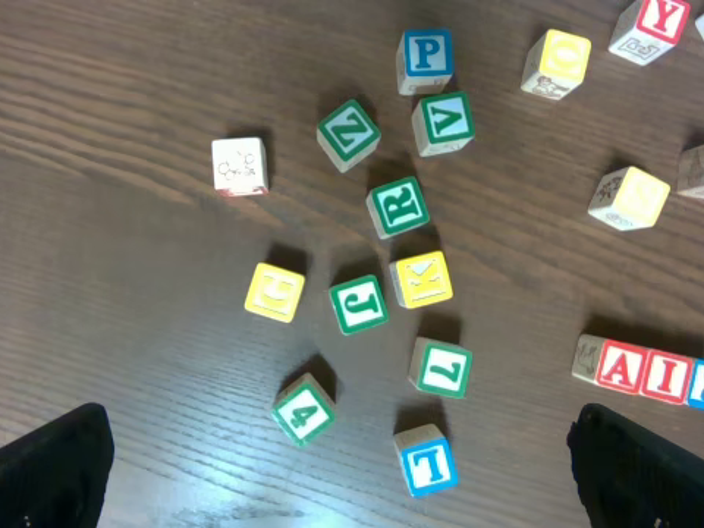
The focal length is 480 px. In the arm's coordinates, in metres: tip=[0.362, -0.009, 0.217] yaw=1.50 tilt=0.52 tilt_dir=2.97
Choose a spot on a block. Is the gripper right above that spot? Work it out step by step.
Block: at (621, 365)
Spot straight below the gripper: (315, 334)
Offset right in the image ~ 0.191 m
Offset up in the image ~ -0.015 m
Image right, in the arm's axes = (cos(yaw), sin(yaw)) = (cos(1.50), sin(1.50)) = (0.071, 0.997)
Image up, in the arm's axes = (-sin(yaw), cos(yaw)) = (-0.997, 0.071)
Move = offset right * image right + offset up * image up = 0.191 * (0.071, 0.997) + (-0.015) * (-0.997, 0.071) = (0.029, 0.189) m
New position = tip + move = (0.362, -0.009) + (0.029, 0.189) = (0.391, 0.180) m
Length of the move = sqrt(0.029**2 + 0.189**2) = 0.191 m
Lined up (within 0.02 m)? 0.191 >= 0.02, so no
